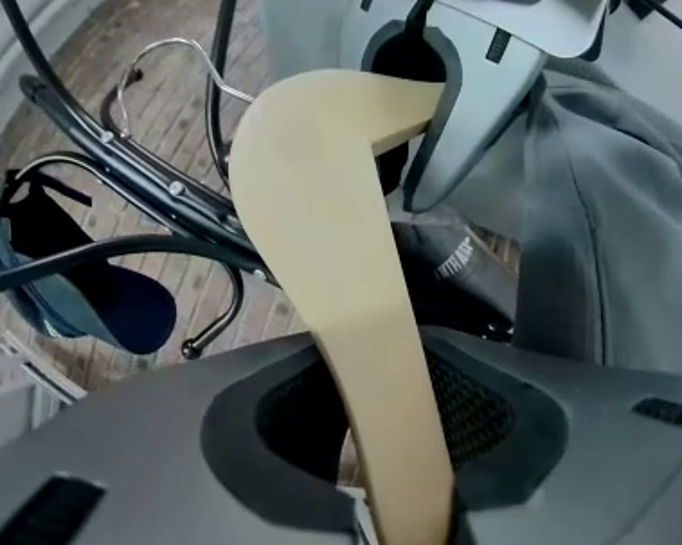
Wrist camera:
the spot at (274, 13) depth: 25.3 cm.
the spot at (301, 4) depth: 22.9 cm.
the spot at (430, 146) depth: 10.6 cm.
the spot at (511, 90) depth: 7.2 cm.
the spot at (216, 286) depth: 68.8 cm.
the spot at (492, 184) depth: 52.1 cm.
